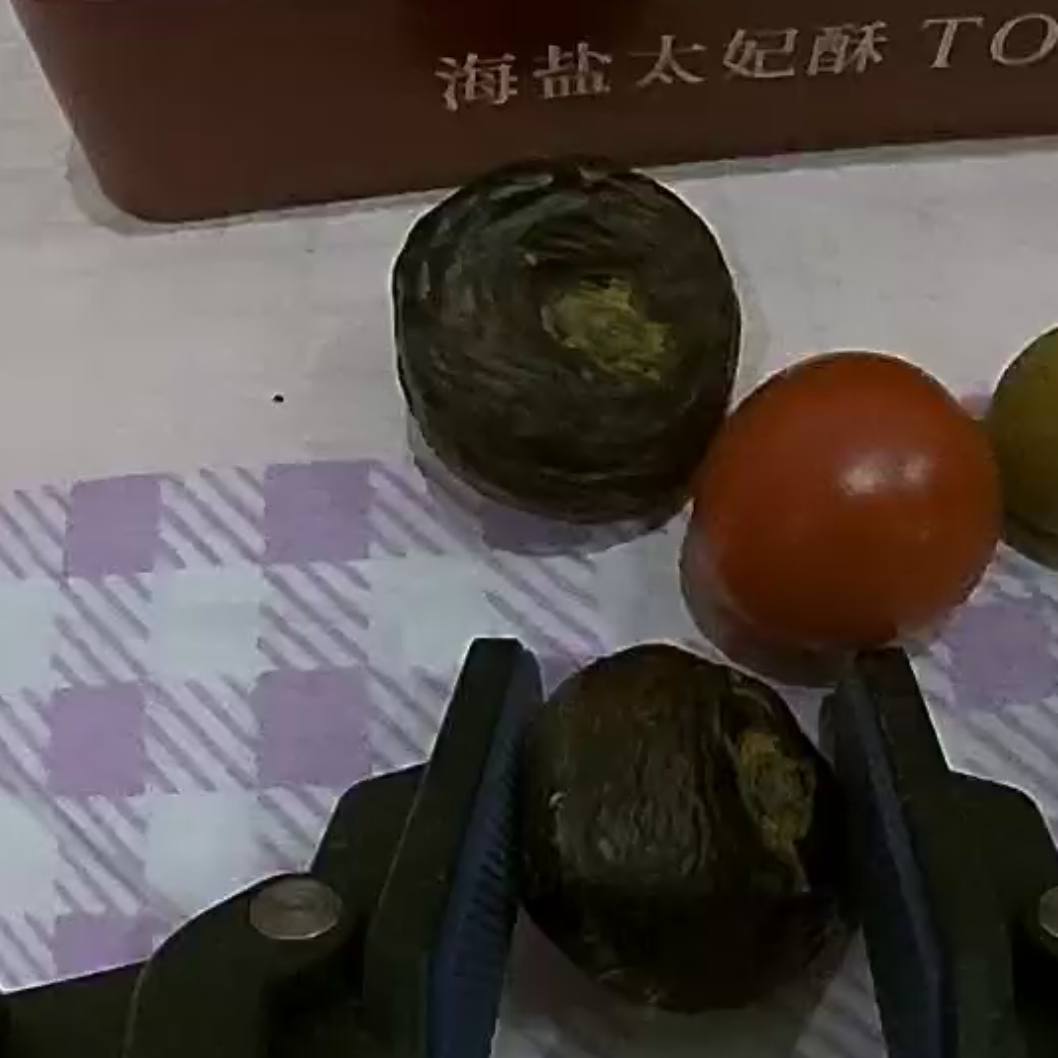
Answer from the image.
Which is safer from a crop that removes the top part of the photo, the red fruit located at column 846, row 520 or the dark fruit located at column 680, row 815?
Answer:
the dark fruit
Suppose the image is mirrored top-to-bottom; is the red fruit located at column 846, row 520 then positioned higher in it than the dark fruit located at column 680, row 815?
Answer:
no
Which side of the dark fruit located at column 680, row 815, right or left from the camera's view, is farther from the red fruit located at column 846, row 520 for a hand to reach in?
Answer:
left
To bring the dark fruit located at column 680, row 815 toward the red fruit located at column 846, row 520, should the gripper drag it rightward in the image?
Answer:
yes
